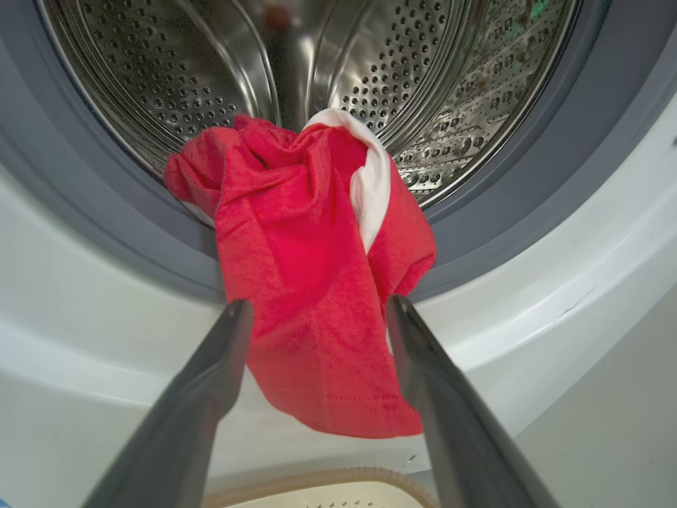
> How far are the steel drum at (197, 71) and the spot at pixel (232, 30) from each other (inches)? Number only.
2.5
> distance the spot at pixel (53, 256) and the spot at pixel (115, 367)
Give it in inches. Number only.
2.9
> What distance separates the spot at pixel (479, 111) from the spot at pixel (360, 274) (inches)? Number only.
14.3
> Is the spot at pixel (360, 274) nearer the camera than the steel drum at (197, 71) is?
yes
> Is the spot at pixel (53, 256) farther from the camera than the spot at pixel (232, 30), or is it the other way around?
spot at pixel (232, 30)
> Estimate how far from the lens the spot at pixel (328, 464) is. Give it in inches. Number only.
12.3
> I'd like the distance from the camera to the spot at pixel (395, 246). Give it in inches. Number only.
6.8
